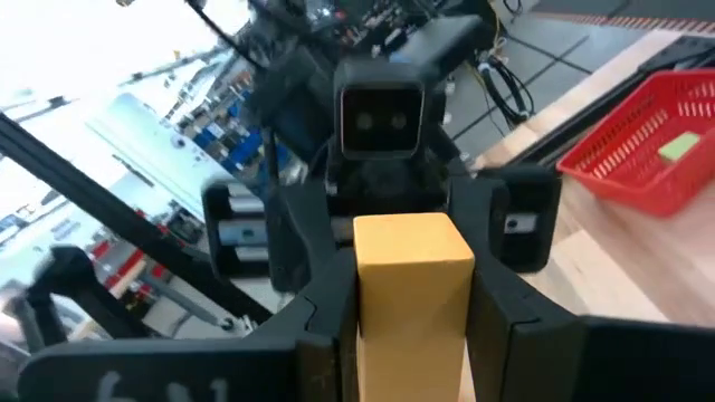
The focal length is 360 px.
the spot at (393, 331) depth	4 inches
the spot at (263, 327) / the spot at (366, 193) distance	5 inches
sensor-to-spot at (41, 78) distance	114 inches
distance from camera to the spot at (665, 183)	12 inches
depth to the spot at (366, 193)	8 inches
nearer of the spot at (484, 80) and the spot at (587, 299)	The spot at (587, 299)
